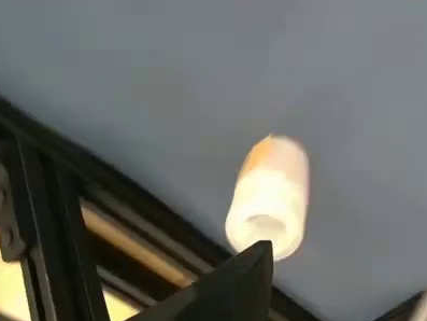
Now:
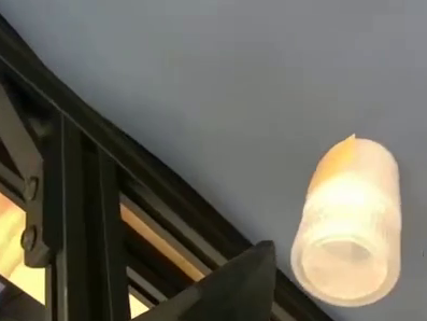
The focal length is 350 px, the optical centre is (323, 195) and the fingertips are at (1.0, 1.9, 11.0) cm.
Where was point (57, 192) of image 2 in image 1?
[24, 197]
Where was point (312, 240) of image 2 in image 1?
[240, 216]
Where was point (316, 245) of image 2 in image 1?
[244, 219]
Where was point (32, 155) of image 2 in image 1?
out of view
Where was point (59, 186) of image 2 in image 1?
[25, 193]
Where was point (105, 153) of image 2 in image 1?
[61, 163]
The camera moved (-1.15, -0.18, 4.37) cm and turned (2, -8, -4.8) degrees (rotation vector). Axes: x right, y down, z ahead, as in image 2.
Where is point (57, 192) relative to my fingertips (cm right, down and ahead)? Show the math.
Same point in image 1: (24, 197)
Lens distortion: small
Without the rotation = (24, 197) rotated by (-2, 8, 4.8) degrees = (100, 188)
Shift in x = 100 − 57 = 43 px
Pixels from centre = 100 − 323 = -223 px
Depth = (focal length × move right − pixels from centre × move ahead) / shift = (350 × (-1.15) − (-223) × 4.37) / 43 = (-402.5 − (-974.51)) / 43 = 572.01 / 43 = 13.3 cm
Right of the camera ≈ -10.3 cm
Down from the camera ≈ -0.1 cm
From the fingertips = (right, down, depth) − fingertips = (-10.3, -0.1, 13.3) − (1.0, 1.9, 11.0) = (-11.3, -2.0, 2.3) cm
If I closed now, would that point be between the fingertips? no
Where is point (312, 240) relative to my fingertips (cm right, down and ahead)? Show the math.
Same point in image 1: (240, 216)
Lens distortion: small
Without the rotation = (240, 216) rotated by (-2, 8, 4.8) degrees = (288, 223)
Shift in x = 288 − 312 = -24 px
Pixels from centre = 288 − 323 = -35 px
Depth = (focal length × move right − pixels from centre × move ahead) / shift = (350 × (-1.15) − (-35) × 4.37) / (-24) = (-402.5 − (-152.95)) / (-24) = -249.55 / (-24) = 10.4 cm
Right of the camera = (x − centre x) × depth / focal length = (312 − 323) × 10.4 / 350 = -0.3 cm
Down from the camera = (y − centre y) × depth / focal length = (240 − 195) × 10.4 / 350 = 1.3 cm
From the fingertips = (right, down, depth) − fingertips = (-0.3, 1.3, 10.4) − (1.0, 1.9, 11.0) = (-1.3, -0.6, -0.6) cm
If I closed now, would that point be between the fingertips? yes
